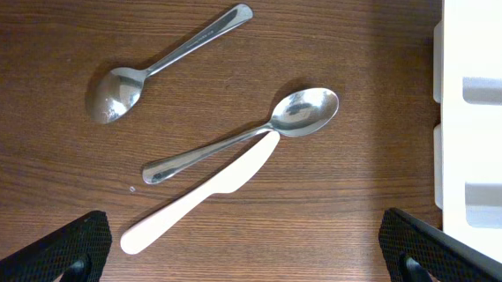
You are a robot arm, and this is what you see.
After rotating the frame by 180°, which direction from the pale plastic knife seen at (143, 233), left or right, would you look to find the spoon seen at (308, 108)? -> left
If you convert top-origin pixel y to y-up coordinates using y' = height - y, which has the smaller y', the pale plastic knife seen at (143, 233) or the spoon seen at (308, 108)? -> the pale plastic knife
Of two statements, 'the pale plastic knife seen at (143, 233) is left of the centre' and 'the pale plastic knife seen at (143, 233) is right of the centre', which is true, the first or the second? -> the first
